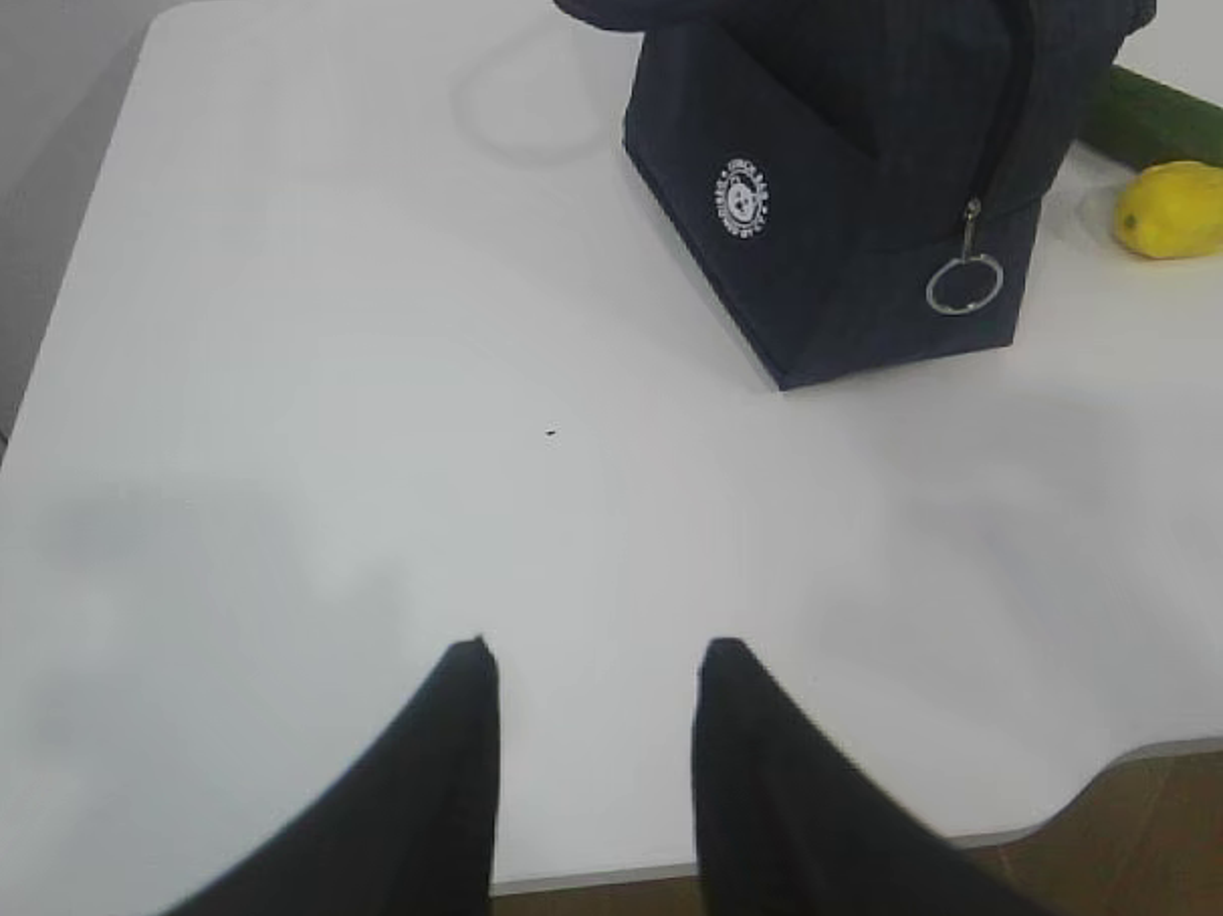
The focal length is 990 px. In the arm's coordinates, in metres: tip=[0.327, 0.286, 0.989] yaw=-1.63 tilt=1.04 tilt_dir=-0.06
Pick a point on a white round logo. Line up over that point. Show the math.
White round logo: pixel (741, 188)
Spot straight below the gripper: below the picture
Error right in the picture ~ 0.070 m
Error up in the picture ~ 0.324 m
Picture right, in the arm's axes = (cos(yaw), sin(yaw)) = (cos(-1.63), sin(-1.63)) = (-0.059, -0.998)
Picture up, in the arm's axes = (-sin(yaw), cos(yaw)) = (0.998, -0.059)
Move = error right * picture right + error up * picture up = 0.070 * (-0.059, -0.998) + 0.324 * (0.998, -0.059) = (0.319, -0.089) m
Target = tip + move = (0.327, 0.286) + (0.319, -0.089) = (0.646, 0.197) m
Length of the move = sqrt(0.319**2 + (-0.089)**2) = 0.331 m
Already lined up (within 0.02 m)? 0.331 >= 0.02, so no
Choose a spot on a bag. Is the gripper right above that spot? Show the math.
Bag: pixel (848, 158)
Spot straight below the gripper: below the picture
Error right in the picture ~ 0.099 m
Error up in the picture ~ 0.274 m
Picture right, in the arm's axes = (cos(yaw), sin(yaw)) = (cos(-1.63), sin(-1.63)) = (-0.059, -0.998)
Picture up, in the arm's axes = (-sin(yaw), cos(yaw)) = (0.998, -0.059)
Move = error right * picture right + error up * picture up = 0.099 * (-0.059, -0.998) + 0.274 * (0.998, -0.059) = (0.268, -0.115) m
Target = tip + move = (0.327, 0.286) + (0.268, -0.115) = (0.595, 0.171) m
Length of the move = sqrt(0.268**2 + (-0.115)**2) = 0.292 m
Lined up (within 0.02 m)? 0.292 >= 0.02, so no
